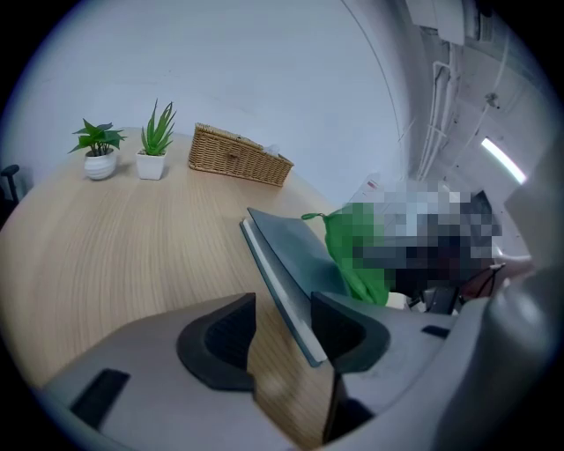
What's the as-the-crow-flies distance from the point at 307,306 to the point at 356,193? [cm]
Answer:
~228.9 centimetres
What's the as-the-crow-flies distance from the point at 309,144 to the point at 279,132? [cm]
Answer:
~31.6 centimetres
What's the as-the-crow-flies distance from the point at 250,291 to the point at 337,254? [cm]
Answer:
~12.0 centimetres
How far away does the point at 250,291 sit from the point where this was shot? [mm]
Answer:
~135 millimetres
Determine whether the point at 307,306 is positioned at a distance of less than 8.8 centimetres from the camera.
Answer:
No
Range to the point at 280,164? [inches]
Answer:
~15.6 inches
